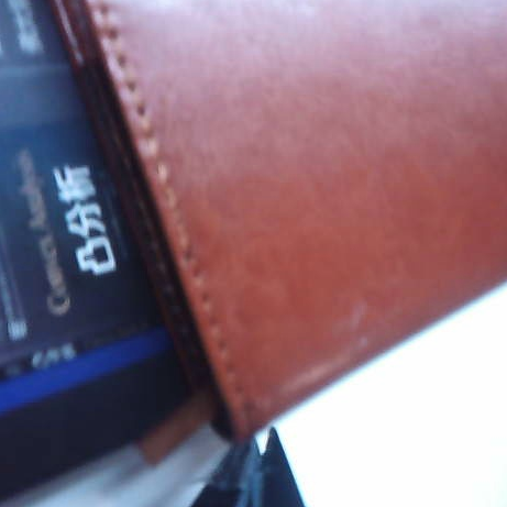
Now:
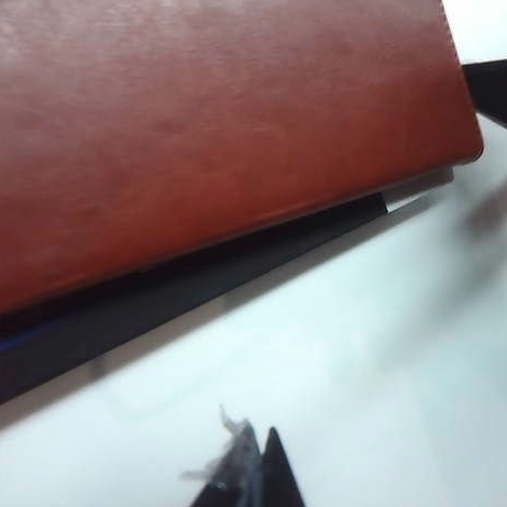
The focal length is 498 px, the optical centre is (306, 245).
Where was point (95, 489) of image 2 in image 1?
out of view
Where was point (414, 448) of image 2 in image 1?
out of view
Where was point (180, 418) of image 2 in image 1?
out of view
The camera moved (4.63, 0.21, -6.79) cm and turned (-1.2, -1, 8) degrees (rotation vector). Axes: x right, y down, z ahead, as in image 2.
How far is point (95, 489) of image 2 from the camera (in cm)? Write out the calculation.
Match in image 1: out of view, so can't triangulate
Depth by eye ≈ 17.8 cm
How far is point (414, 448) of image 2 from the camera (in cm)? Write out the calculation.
Match in image 1: out of view, so can't triangulate
Depth by eye ≈ 25.0 cm
